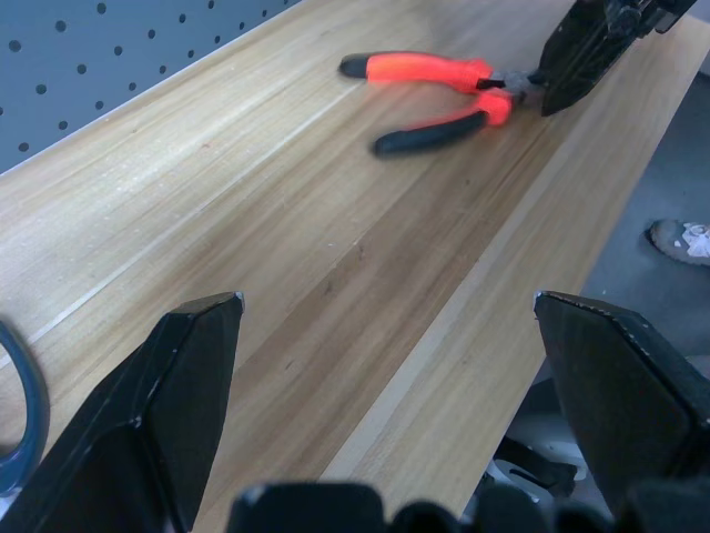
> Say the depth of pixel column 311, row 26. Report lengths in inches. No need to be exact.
13in
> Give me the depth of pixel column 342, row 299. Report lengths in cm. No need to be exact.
23cm
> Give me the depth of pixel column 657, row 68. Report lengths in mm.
365mm
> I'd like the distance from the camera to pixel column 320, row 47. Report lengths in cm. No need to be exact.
32cm
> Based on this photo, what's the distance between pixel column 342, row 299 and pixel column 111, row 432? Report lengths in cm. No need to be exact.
17cm
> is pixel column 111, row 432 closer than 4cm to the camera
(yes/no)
No
